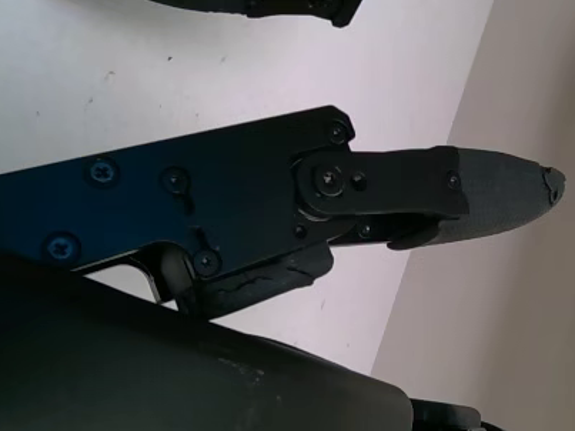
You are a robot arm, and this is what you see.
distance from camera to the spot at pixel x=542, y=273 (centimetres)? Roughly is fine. 66 centimetres
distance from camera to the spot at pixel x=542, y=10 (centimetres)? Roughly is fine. 79 centimetres
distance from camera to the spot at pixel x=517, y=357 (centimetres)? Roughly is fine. 64 centimetres
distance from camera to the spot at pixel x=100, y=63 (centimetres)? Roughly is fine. 27 centimetres
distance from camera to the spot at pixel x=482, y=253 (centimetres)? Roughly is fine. 70 centimetres
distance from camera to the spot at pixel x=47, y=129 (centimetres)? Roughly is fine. 26 centimetres
